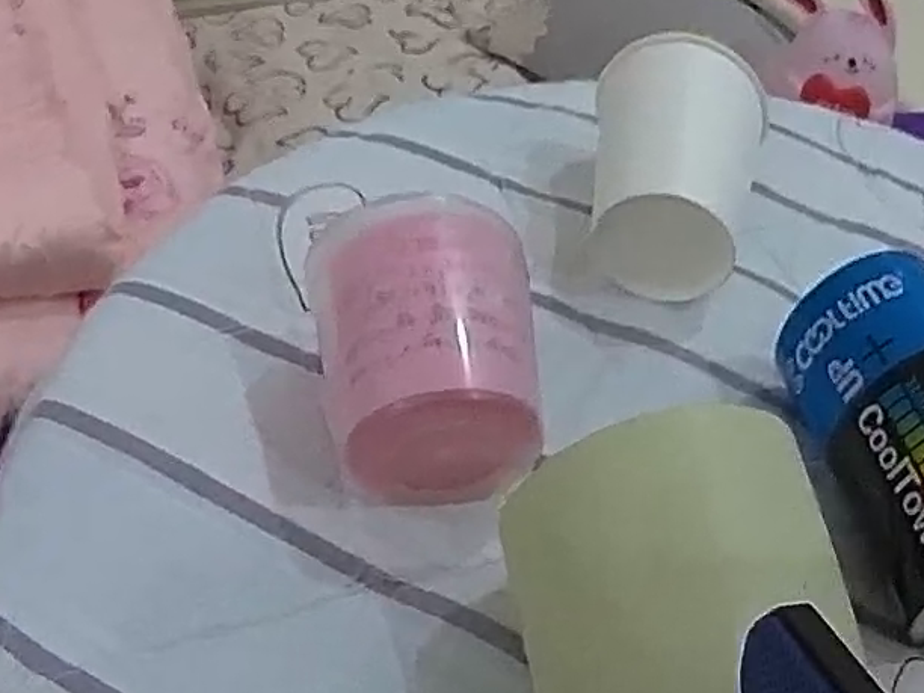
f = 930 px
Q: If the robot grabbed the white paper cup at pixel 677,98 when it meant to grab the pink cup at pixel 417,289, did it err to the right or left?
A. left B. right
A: B
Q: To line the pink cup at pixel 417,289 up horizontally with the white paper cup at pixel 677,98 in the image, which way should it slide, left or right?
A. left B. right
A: B
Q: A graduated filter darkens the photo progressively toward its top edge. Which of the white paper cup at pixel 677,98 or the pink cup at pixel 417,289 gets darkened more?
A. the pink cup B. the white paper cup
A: B
